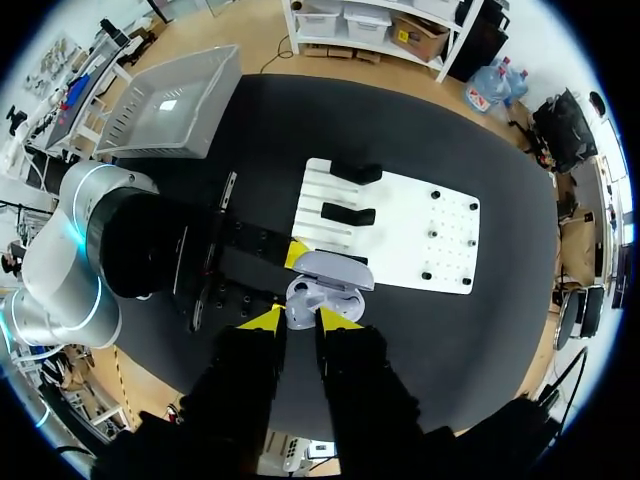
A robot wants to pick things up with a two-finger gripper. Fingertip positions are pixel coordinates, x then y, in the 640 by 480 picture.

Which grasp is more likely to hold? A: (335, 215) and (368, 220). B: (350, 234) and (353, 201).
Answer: B

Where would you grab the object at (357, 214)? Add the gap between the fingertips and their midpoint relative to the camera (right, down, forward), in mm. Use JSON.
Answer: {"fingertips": [[343, 232], [348, 201]], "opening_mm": 43, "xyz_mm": [50, -21, 275]}

